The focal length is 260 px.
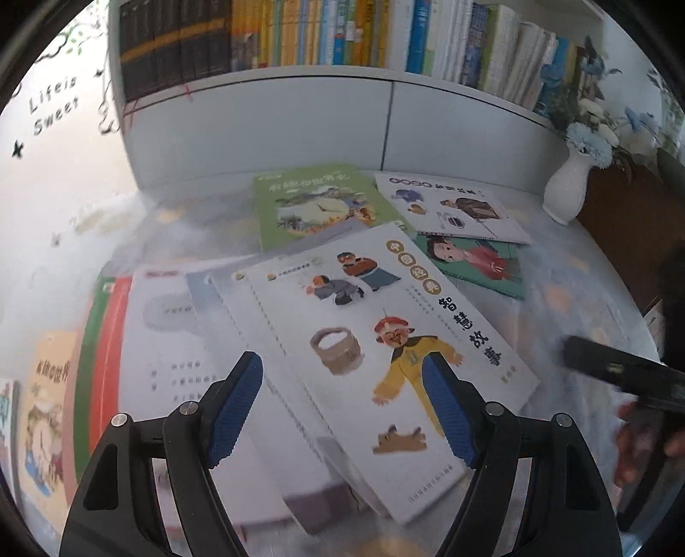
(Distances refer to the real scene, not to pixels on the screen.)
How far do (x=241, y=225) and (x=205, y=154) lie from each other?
20.3 cm

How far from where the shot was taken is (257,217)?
1.004 ft

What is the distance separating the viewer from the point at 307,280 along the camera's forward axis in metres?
0.213

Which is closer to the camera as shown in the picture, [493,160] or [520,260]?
[520,260]

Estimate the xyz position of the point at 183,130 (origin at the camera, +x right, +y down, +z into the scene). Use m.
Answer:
(-0.261, -0.259, 0.327)

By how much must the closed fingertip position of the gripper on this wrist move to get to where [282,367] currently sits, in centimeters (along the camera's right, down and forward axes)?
(-3.7, 1.9, 3.5)

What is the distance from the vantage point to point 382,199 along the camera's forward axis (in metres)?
0.320

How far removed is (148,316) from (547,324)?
37.3 centimetres

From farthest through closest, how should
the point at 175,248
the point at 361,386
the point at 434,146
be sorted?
the point at 434,146 > the point at 175,248 > the point at 361,386

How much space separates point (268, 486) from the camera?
0.116m

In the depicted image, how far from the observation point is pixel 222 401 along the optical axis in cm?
7.6

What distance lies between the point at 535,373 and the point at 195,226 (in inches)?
15.99

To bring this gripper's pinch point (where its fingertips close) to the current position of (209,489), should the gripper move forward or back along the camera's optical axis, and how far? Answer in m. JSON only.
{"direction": "back", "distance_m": 0.087}

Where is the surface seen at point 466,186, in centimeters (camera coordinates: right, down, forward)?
(22.0, -17.2, 39.8)

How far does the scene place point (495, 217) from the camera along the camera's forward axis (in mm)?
329

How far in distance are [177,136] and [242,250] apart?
0.285 m

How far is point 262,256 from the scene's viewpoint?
22.9 cm

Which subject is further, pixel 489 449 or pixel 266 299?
pixel 266 299

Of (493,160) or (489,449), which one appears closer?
(489,449)

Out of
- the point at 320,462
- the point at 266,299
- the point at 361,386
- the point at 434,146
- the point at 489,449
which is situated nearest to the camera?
the point at 489,449

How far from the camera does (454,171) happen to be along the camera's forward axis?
430mm

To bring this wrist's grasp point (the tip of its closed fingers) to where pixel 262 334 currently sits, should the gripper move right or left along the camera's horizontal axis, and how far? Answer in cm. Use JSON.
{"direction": "left", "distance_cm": 5.4}

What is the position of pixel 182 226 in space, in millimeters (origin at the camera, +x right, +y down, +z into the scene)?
(-207, -78, 296)

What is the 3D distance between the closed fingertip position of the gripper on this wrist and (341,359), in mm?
46

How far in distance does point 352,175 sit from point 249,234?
0.613ft

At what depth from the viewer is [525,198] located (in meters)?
0.423

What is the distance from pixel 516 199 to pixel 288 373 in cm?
50.1
